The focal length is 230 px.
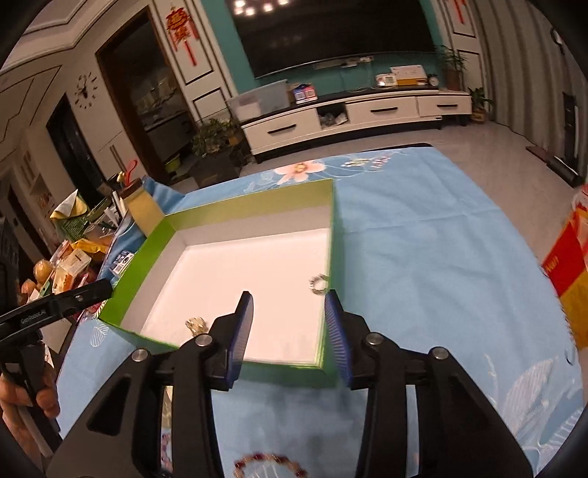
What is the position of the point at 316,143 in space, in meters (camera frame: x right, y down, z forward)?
(0.217, -0.801, 1.763)

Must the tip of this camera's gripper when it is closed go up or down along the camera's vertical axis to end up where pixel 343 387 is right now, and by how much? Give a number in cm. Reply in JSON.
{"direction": "down", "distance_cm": 8.4}

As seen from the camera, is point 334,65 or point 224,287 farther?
point 334,65

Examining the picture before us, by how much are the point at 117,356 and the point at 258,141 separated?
178.8 centimetres

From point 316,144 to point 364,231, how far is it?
1.695 m

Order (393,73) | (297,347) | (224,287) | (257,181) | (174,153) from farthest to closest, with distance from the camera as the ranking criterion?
1. (174,153)
2. (393,73)
3. (257,181)
4. (224,287)
5. (297,347)

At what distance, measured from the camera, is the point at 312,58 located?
143.6 cm

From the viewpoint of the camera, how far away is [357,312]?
0.200 metres

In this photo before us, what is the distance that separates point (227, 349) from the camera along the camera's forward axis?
2.95 inches

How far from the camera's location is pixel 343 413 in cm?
13.4

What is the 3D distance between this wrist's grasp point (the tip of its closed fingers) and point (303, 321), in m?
0.093

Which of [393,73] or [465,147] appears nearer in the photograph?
[465,147]

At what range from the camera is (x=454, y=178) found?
29.9 centimetres

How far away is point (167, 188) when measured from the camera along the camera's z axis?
0.524 m

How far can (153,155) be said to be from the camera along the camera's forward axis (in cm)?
233.4

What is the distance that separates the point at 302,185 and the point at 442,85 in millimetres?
2285

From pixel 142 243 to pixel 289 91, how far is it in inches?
66.47

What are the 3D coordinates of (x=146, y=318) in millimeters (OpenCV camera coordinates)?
(-212, 117, 269)

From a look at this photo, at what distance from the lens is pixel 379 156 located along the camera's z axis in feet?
1.379

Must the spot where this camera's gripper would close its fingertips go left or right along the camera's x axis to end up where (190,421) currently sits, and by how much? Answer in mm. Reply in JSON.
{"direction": "left", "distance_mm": 28}

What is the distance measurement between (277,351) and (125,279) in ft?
0.746

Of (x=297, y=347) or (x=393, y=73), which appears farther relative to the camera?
(x=393, y=73)

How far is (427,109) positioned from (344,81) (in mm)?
765

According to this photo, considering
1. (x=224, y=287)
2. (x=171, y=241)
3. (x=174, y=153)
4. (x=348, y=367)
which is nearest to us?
(x=348, y=367)

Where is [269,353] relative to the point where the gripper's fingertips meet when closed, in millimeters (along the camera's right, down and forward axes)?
(-21, 71, 64)

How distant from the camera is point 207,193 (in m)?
0.529

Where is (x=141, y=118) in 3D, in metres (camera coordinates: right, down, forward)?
(-2.481, -2.006, 2.768)
